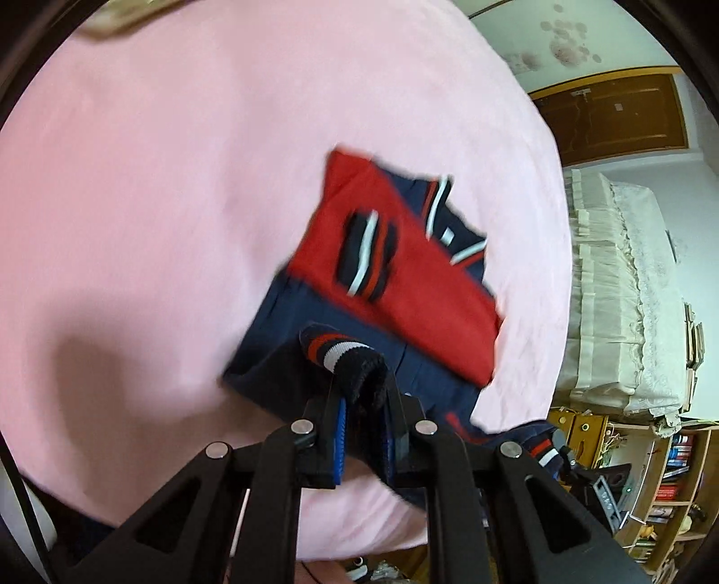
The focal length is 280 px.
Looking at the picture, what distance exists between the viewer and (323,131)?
0.693ft

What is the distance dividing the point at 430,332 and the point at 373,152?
7.33 inches

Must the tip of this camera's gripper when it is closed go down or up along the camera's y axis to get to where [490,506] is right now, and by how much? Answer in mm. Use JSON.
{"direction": "down", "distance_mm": 20}

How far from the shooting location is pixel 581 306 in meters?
0.985

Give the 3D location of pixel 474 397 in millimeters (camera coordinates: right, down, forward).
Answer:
(150, 118, 320)

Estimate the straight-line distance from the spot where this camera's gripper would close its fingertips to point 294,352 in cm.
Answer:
5.0

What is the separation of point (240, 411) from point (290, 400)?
4.0 centimetres

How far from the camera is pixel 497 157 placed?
0.431 m

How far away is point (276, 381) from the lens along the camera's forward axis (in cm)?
16.4

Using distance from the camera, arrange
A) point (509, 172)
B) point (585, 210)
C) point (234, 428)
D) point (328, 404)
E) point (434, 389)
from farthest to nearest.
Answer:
point (585, 210) → point (509, 172) → point (434, 389) → point (234, 428) → point (328, 404)

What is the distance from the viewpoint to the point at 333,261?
0.212m

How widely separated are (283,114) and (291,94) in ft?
0.093

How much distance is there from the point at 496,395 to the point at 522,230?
0.322 metres

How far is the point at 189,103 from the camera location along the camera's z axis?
14.0 centimetres

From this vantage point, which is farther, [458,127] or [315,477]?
[458,127]

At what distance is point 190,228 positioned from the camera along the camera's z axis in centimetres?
15.1

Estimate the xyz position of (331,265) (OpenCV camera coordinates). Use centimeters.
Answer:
(-2.0, -3.1, 21.2)

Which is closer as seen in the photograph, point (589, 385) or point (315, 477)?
point (315, 477)

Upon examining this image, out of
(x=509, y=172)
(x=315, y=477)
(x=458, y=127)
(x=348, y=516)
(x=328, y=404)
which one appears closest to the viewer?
(x=315, y=477)

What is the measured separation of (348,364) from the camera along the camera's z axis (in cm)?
10.5

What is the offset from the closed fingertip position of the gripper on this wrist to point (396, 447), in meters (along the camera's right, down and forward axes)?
(0.011, 0.004, -0.061)

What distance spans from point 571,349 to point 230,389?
132.1 cm

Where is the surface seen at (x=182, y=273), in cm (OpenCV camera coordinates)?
(-11.0, -2.0, 14.9)

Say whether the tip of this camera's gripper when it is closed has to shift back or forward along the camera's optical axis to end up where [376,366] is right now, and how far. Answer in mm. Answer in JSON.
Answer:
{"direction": "back", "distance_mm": 27}

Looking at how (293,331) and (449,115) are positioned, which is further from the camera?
(449,115)

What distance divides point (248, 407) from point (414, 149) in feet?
1.023

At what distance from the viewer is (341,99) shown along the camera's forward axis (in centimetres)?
22.4
